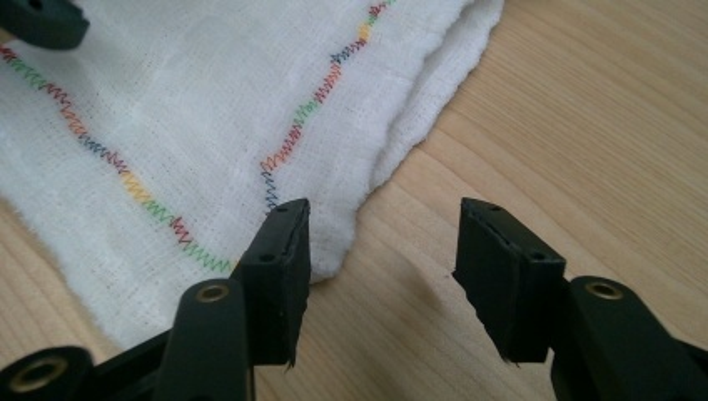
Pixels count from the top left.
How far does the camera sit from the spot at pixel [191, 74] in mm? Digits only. 140
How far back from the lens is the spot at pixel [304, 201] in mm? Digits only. 94
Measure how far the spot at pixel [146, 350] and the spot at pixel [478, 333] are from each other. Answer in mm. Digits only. 93
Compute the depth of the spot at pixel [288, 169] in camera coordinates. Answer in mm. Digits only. 126
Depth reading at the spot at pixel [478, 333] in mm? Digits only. 114
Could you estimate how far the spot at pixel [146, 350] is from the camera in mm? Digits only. 60
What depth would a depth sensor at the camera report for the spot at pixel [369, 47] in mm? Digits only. 153
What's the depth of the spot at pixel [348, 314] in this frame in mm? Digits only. 113
